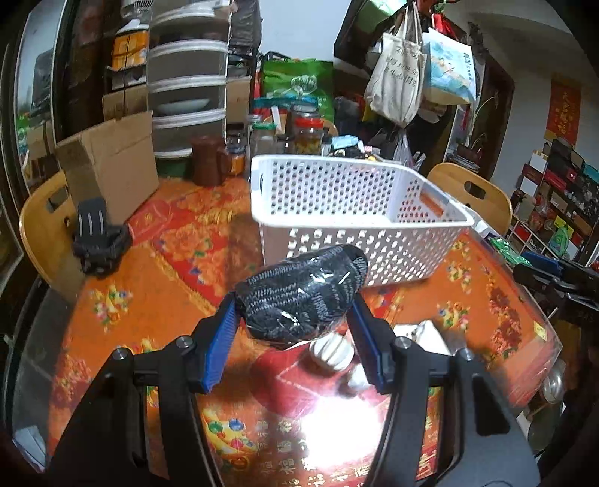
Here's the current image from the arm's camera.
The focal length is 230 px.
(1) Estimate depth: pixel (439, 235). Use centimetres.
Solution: 24.6 centimetres
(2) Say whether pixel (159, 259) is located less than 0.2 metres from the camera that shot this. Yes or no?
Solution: No
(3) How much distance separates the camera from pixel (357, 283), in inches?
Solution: 4.2 inches
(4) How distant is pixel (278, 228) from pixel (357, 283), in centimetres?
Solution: 11.4 centimetres
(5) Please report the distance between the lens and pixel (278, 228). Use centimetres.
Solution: 20.8 centimetres
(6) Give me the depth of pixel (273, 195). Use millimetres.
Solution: 399 millimetres
